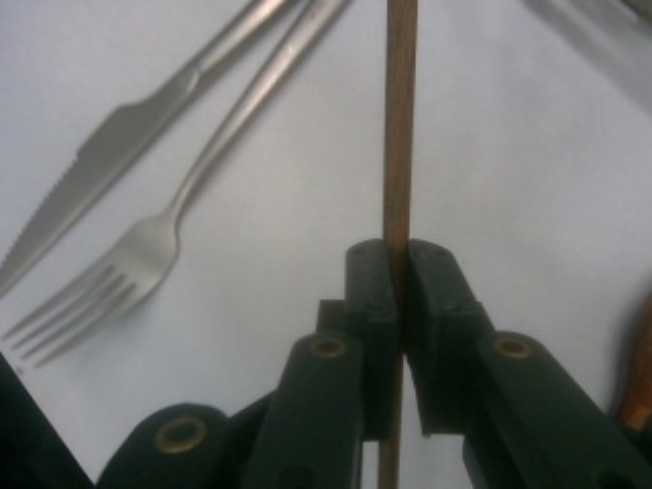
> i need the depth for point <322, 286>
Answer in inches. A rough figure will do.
6 inches
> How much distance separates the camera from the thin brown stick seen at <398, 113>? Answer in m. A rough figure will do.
0.09 metres
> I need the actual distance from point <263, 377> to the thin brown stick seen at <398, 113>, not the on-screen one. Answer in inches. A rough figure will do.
4 inches
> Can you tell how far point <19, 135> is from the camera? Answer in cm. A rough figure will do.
19 centimetres
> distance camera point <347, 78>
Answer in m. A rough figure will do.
0.17 metres
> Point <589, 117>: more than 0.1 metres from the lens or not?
yes
